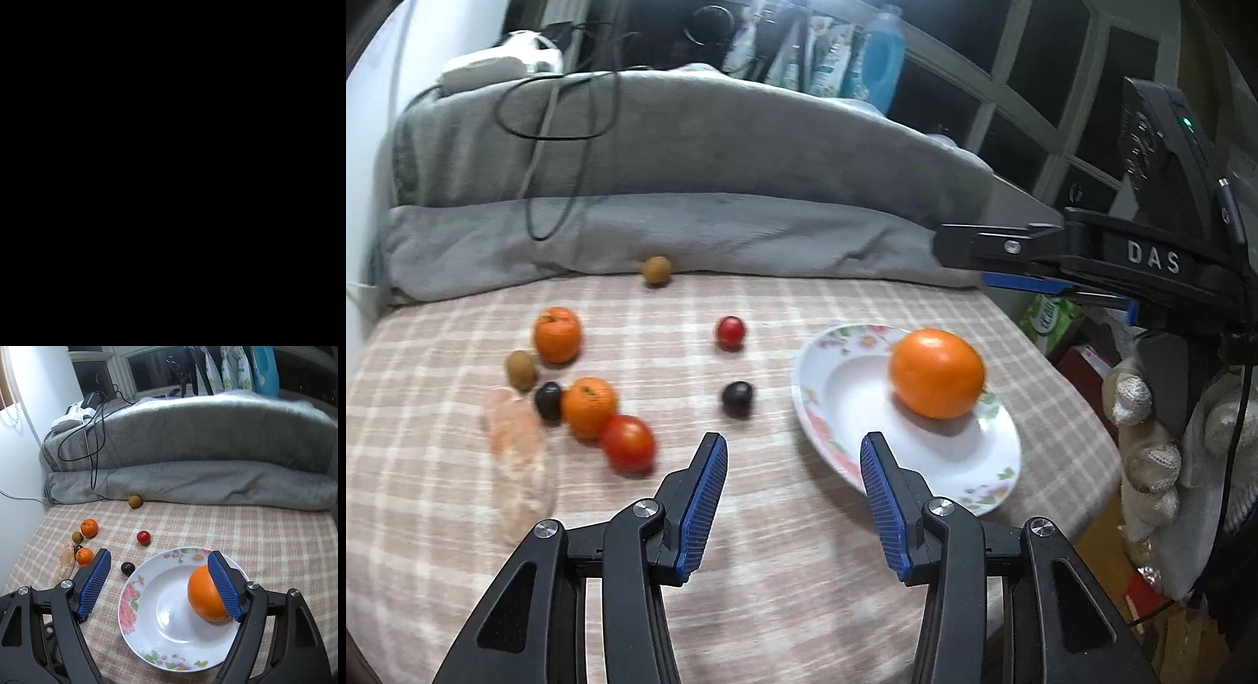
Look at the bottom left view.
Operator: Tell me which of the grey blanket near (183, 431) and the floral plate near (131, 596) is more distant from the lens. Tell me briefly.
Robot: The grey blanket, I'd say.
Operator: I'd like the distance from the camera to pixel (128, 390). (Unit: metres) Roughly is fine. Answer in a sentence.
Robot: It's 0.80 m away.
Operator: how about pixel (229, 524), is it farther than 0.69 m from the camera
Reply YES or NO.
Robot: NO.
Operator: Compare the depth of pixel (26, 482) and pixel (133, 382); which is closer to the camera? Tell me briefly.
Robot: Looks like pixel (26, 482).
Operator: From this vantage point, how far off is pixel (63, 406) in metres? Roughly is fine. Tell me briefly.
Robot: Roughly 0.43 m.
Operator: What's the front-to-back distance from pixel (212, 418) to pixel (96, 413), relative to the camera in metres? Roughly is fine. Tell me briefly.
Robot: Close to 0.07 m.
Operator: what is distance between the floral plate near (131, 596) and the grey blanket near (183, 431)
(Unit: metres) Roughly is fine. Tell me briefly.
Robot: approx 0.30 m
